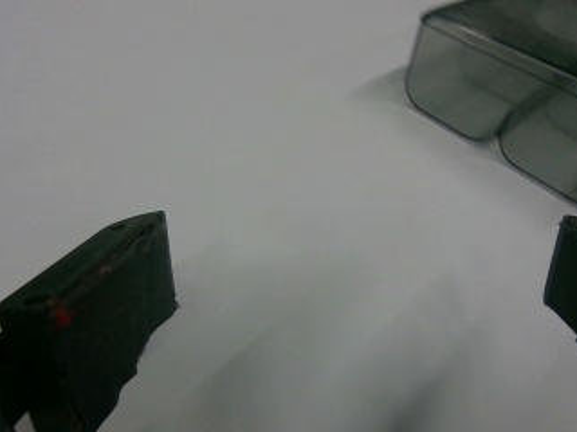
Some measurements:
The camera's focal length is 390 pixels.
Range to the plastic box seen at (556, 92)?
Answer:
Looking through the camera, the plastic box seen at (556, 92) is about 6.3 inches away.
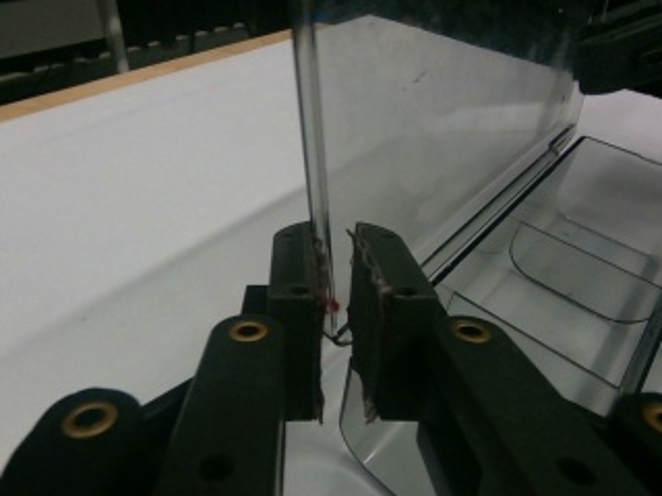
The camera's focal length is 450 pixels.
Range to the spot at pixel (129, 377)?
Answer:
Looking through the camera, the spot at pixel (129, 377) is about 6.0 inches away.
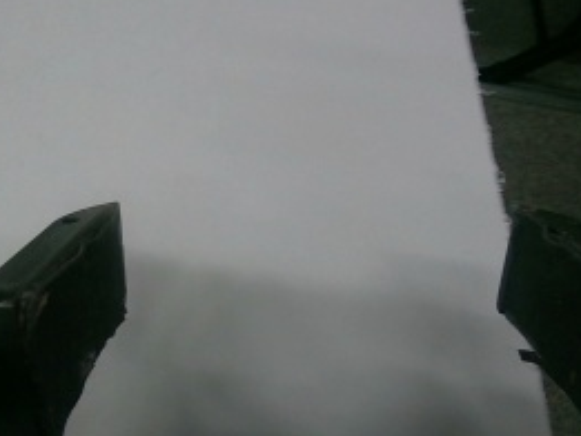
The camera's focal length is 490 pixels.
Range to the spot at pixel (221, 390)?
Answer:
Looking through the camera, the spot at pixel (221, 390) is about 4.6 inches away.
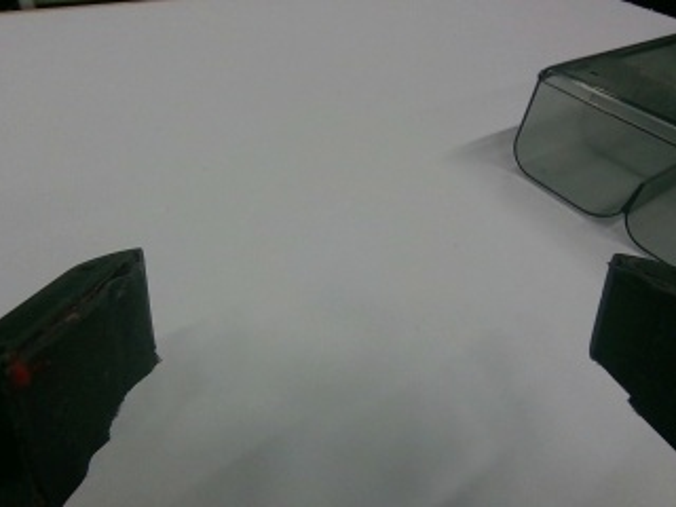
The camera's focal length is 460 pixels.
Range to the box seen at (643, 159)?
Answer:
Looking through the camera, the box seen at (643, 159) is about 7.3 inches away.
